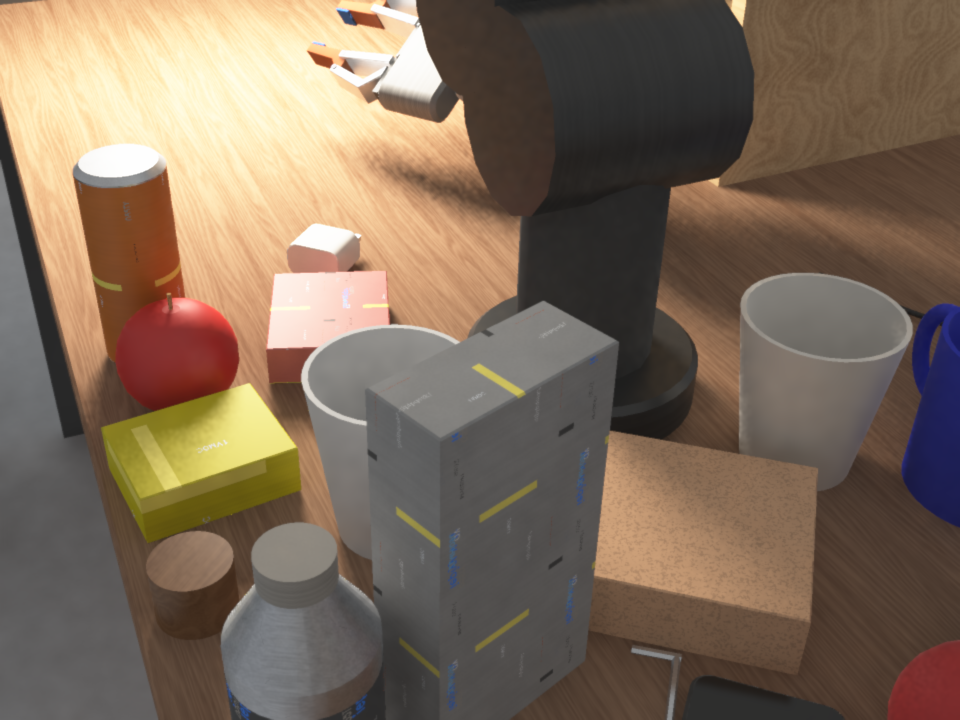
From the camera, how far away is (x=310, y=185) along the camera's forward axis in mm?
956

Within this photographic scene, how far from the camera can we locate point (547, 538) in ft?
1.540

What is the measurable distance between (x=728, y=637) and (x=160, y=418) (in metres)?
0.325

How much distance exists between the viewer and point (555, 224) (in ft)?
2.046

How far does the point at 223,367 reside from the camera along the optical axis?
672 millimetres

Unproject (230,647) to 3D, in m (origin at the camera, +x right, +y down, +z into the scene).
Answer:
(-0.090, 0.104, 0.419)

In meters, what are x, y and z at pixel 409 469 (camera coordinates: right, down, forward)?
(-0.025, 0.039, 0.412)

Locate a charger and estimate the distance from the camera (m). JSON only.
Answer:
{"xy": [323, 250], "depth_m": 0.813}

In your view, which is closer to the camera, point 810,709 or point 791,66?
point 810,709

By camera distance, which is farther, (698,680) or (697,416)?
(697,416)

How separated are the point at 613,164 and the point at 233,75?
2.242 ft

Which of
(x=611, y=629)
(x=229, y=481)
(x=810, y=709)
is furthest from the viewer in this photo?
(x=229, y=481)

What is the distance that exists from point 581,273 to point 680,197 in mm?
349

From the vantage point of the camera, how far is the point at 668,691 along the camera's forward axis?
0.529 m

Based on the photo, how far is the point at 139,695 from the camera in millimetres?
1286

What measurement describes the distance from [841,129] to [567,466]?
2.157 ft

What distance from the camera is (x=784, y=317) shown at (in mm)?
665

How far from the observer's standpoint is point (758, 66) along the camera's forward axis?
922 mm
